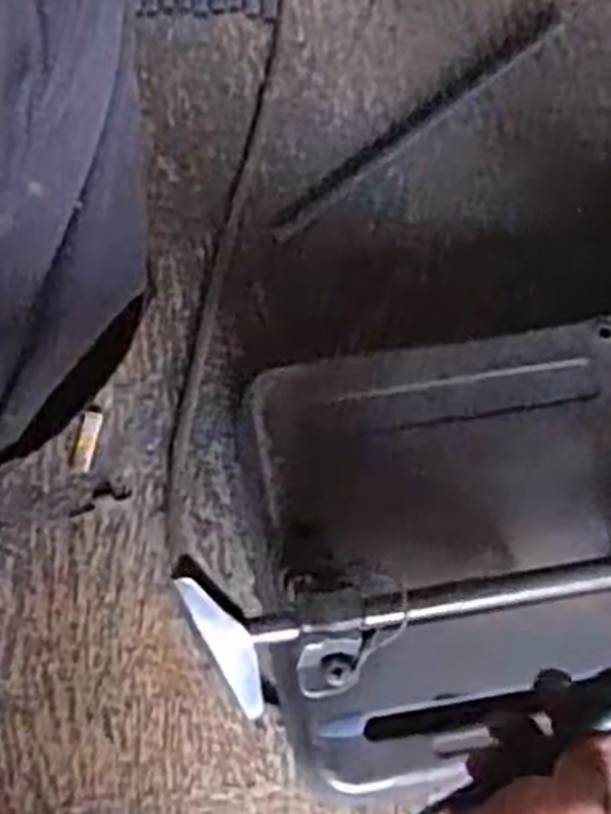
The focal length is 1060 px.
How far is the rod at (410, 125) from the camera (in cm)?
75.5
